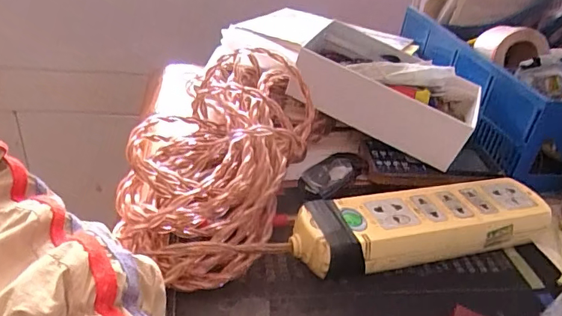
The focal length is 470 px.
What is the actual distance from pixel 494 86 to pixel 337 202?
22.4 centimetres

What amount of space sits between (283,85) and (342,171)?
114mm

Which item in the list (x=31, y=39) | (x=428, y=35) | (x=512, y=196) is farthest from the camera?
(x=31, y=39)

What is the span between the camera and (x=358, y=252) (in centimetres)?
32.4

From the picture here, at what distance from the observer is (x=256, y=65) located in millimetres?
490

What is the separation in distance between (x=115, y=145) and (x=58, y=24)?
0.268 meters

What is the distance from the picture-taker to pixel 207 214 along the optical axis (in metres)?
0.328

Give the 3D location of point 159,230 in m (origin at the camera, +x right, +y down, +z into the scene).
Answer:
(-0.085, 0.051, 0.326)

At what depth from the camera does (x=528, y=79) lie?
1.463 ft

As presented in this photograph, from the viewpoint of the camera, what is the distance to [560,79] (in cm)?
42.2

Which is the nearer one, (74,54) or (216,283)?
(216,283)

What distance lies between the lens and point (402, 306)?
31.7cm

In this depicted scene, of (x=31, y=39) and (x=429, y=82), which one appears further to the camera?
(x=31, y=39)

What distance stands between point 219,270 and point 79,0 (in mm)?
790

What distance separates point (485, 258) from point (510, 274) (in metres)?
0.021

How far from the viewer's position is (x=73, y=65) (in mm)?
967

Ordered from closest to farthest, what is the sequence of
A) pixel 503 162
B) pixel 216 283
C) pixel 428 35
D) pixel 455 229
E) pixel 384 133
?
1. pixel 216 283
2. pixel 455 229
3. pixel 503 162
4. pixel 384 133
5. pixel 428 35

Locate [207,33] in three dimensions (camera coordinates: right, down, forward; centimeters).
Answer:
(-15.0, -25.6, 95.9)

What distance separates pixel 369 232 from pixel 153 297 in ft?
0.514

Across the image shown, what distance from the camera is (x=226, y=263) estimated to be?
31.9 cm

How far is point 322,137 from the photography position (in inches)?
18.34

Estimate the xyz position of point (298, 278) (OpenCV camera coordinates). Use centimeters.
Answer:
(1.2, 8.6, 33.5)

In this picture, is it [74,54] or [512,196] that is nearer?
[512,196]
